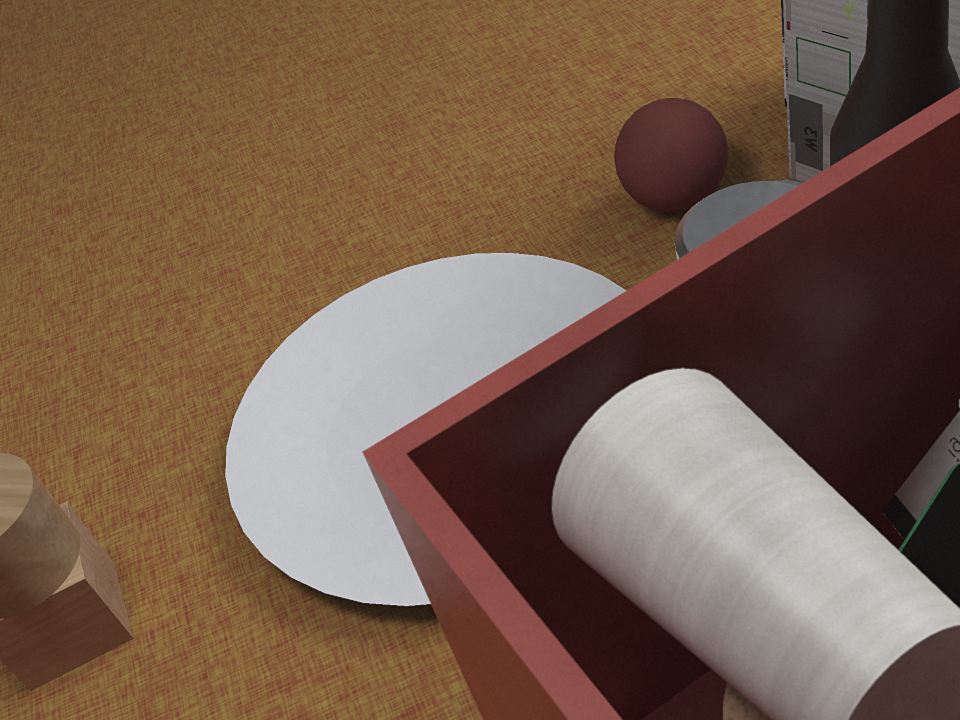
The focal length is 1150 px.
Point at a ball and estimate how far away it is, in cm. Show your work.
Position in the image: (671, 154)
Edges: (614, 155), (727, 155)
Size in the image = 727 - 614 = 113 px
Physical size: about 6.6 cm
Distance = focal length * physical size / size in the image = 1150 * 6.6 / 113 = 67.2 cm
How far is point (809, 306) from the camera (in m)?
0.382
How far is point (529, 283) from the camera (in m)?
0.671
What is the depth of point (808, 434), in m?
0.426
